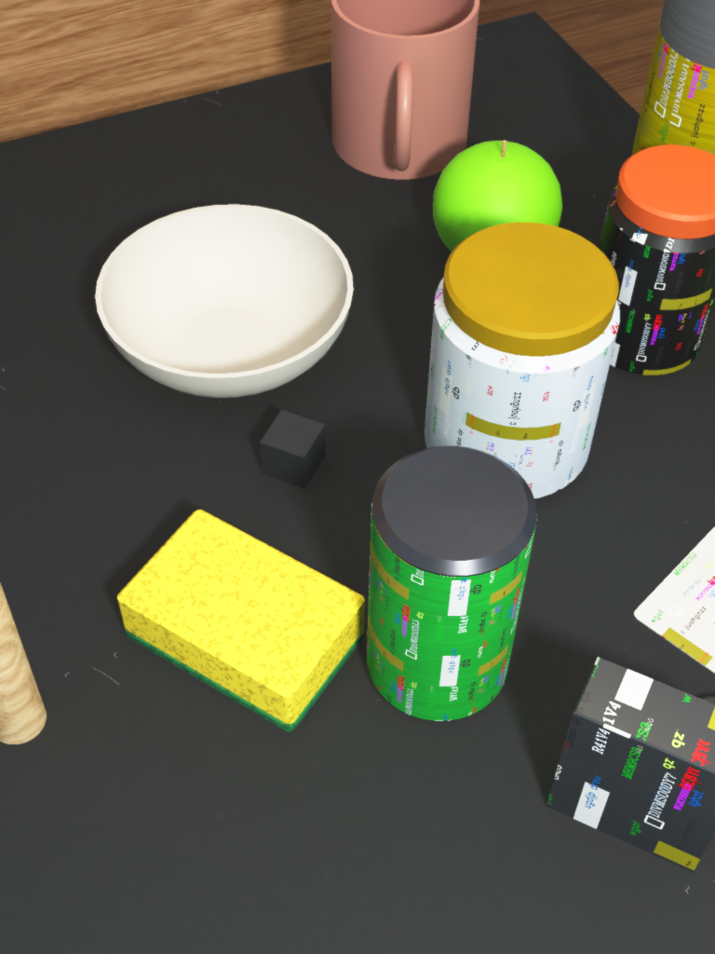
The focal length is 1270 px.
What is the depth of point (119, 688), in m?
0.589
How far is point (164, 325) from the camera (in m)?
0.735
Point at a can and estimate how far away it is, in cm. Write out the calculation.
Pixel: (446, 579)
Endpoints: (369, 581), (523, 586)
Size in pixels = sqrt((523 - 369)**2 + (586 - 581)**2) = 154 px
Real size ~ 6.4 cm
Depth = focal length * real size / size in pixels = 1270 * 6.4 / 154 = 52.8 cm
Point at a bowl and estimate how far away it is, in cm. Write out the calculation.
Pixel: (224, 299)
Endpoints: (96, 301), (350, 301)
Size in pixels = 350 - 96 = 254 px
Real size ~ 13.8 cm
Depth = focal length * real size / size in pixels = 1270 * 13.8 / 254 = 69.0 cm
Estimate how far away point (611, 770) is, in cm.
50.7
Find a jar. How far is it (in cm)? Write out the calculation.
Pixel: (662, 257)
Endpoints: (656, 146), (656, 374)
Size in pixels = 374 - 146 = 228 px
Real size ~ 12.4 cm
Depth = focal length * real size / size in pixels = 1270 * 12.4 / 228 = 69.1 cm
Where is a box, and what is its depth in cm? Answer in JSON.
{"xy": [640, 765], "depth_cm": 49.4}
